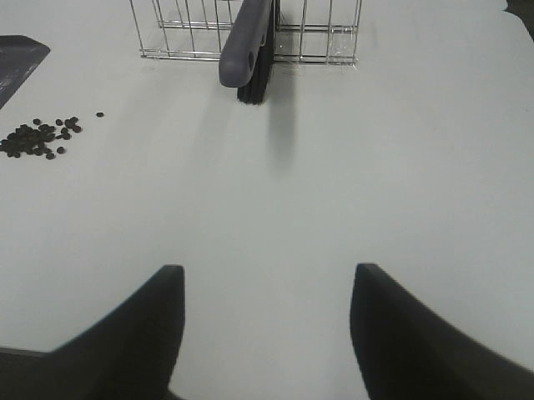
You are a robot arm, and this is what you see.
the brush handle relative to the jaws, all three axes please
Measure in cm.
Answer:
left by 1.0 centimeters, up by 6.9 centimeters and forward by 29.7 centimeters
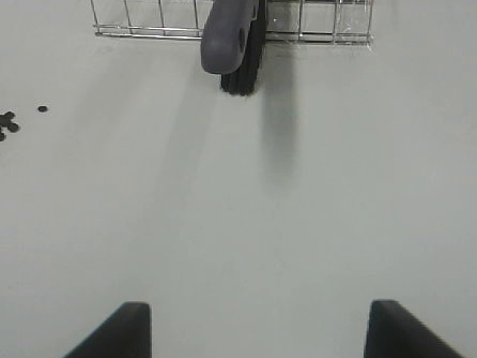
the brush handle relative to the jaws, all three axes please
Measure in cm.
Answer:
left by 0.8 centimeters, up by 6.6 centimeters and forward by 29.2 centimeters
